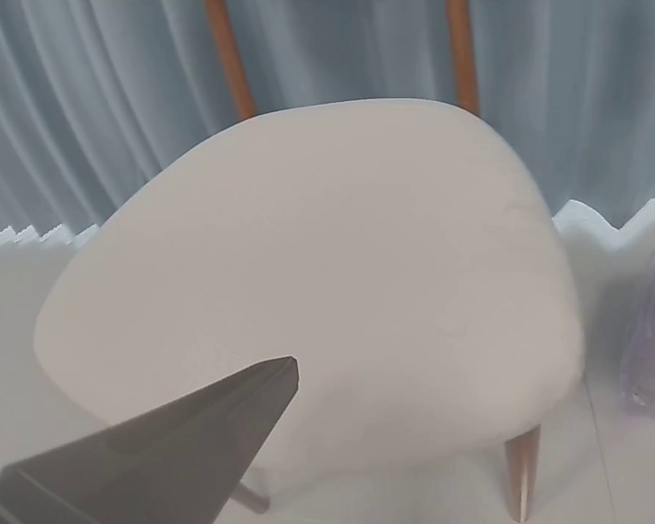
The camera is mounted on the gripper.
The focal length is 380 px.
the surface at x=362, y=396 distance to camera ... 0.205m
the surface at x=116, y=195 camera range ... 0.941m
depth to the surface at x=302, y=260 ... 0.280m
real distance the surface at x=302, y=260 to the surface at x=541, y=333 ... 0.165m
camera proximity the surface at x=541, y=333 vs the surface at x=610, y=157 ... the surface at x=541, y=333
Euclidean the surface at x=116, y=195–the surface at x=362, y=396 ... 0.937m
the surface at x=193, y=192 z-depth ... 0.390m
